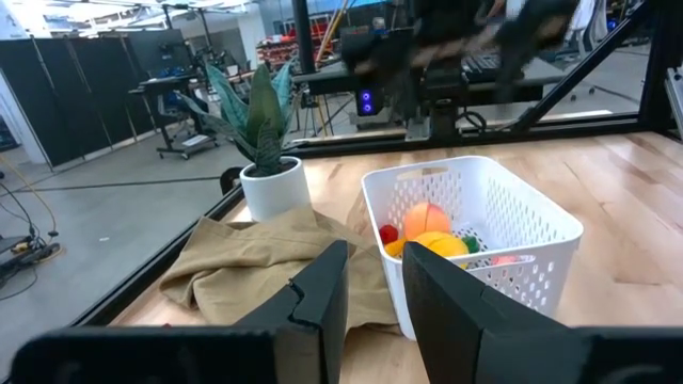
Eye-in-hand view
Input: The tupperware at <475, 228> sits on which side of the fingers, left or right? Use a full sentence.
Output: For alignment with the tupperware at <475, 228>, the direction of travel is right.
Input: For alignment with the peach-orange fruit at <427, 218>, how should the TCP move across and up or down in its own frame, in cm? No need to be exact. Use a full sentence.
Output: The sideways and vertical offset from the gripper's axis to the peach-orange fruit at <427, 218> is 8 centimetres right and 9 centimetres down.
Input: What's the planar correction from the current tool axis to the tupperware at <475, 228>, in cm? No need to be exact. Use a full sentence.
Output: Aligning the claw with the tupperware at <475, 228> in the gripper frame takes 15 centimetres right and 12 centimetres down.
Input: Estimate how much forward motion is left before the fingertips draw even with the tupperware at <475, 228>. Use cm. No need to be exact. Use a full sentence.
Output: In the gripper's forward direction, the gap from the tips to the tupperware at <475, 228> measures 28 centimetres.
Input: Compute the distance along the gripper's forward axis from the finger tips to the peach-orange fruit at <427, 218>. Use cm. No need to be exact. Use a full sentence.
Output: Projected onto the approach axis, the distance from the fingertips to the peach-orange fruit at <427, 218> comes to 24 centimetres.
